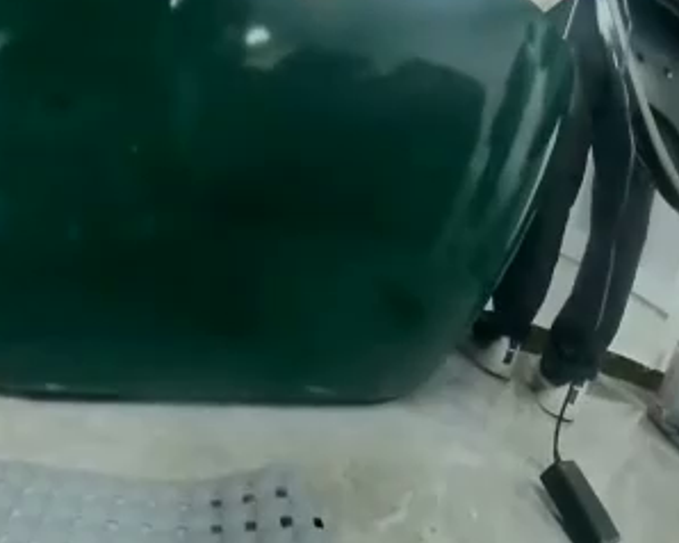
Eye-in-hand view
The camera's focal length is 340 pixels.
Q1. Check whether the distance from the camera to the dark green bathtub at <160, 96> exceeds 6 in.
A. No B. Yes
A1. B

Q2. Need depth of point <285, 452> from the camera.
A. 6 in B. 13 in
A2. B

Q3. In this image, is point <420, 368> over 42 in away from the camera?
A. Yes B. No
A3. B

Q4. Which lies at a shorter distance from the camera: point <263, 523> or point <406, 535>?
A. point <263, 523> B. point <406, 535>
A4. A

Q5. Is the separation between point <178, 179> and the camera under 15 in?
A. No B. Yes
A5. B

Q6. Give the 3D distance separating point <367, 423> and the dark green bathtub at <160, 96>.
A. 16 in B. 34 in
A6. A

